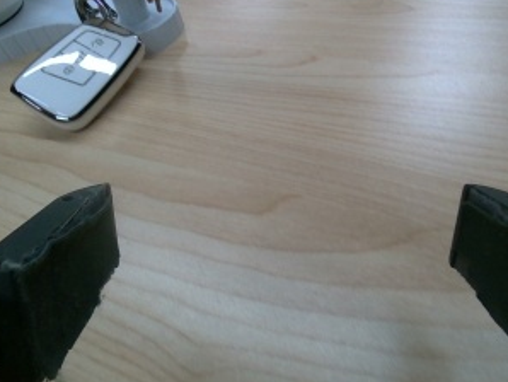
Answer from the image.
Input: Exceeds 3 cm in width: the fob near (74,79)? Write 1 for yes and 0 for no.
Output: 1
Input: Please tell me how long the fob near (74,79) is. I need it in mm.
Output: About 63 mm.
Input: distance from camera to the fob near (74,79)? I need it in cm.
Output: About 19 cm.
